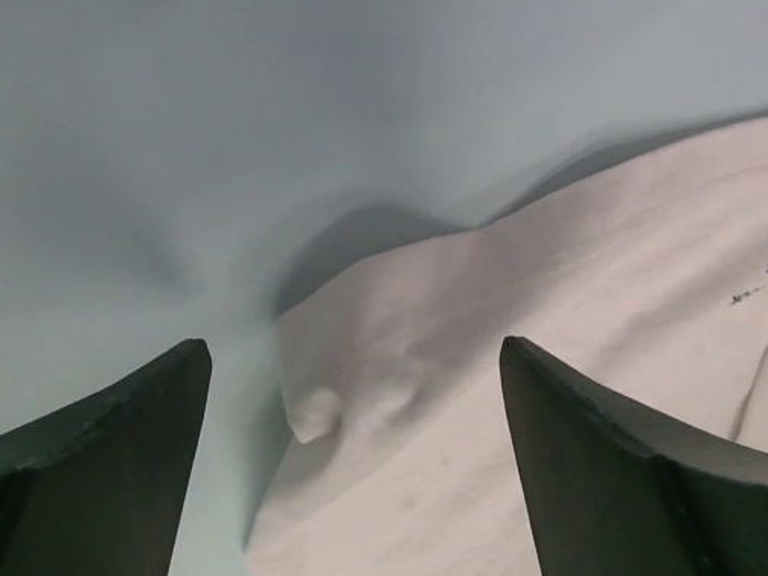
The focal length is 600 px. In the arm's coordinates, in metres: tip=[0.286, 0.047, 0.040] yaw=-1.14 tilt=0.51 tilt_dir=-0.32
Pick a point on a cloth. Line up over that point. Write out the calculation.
Cloth: at (677, 275)
Going straight down, the gripper lands at: (308, 284)
Gap right in the picture: about 0.143 m
Gap up in the picture: about -0.023 m
Picture right, in the arm's axes = (cos(yaw), sin(yaw)) = (cos(-1.14), sin(-1.14)) = (0.418, -0.909)
Picture up, in the arm's axes = (-sin(yaw), cos(yaw)) = (0.909, 0.418)
Move = gap right * picture right + gap up * picture up = 0.143 * (0.418, -0.909) + (-0.023) * (0.909, 0.418) = (0.039, -0.140) m
New position = tip + move = (0.286, 0.047) + (0.039, -0.140) = (0.325, -0.093) m
Distance to move = sqrt(0.039^2 + (-0.140)^2) = 0.145 m
Lined up before moving (within 0.02 m)? 0.145 >= 0.02, so no
